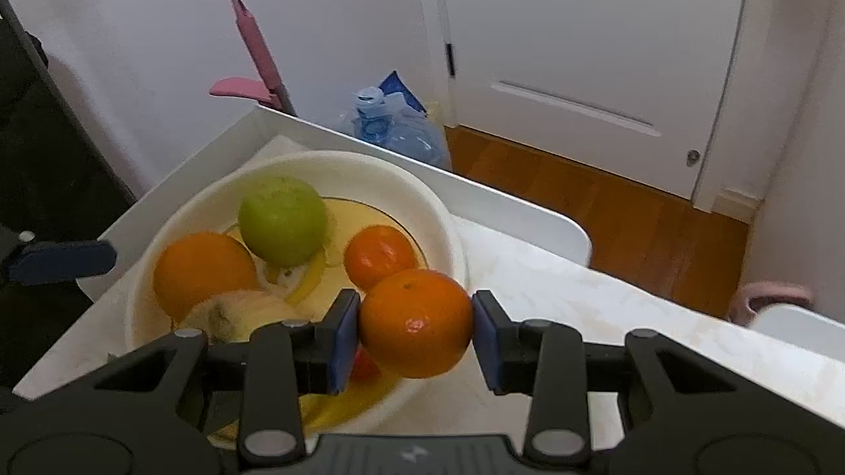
- Planning a pinch grasp: is the orange located at (414, 319) narrower than the 4 cm finger gap?
- Yes
- What's the z-distance of the orange located at (414, 319) from the camera?
- Approx. 11.9 cm
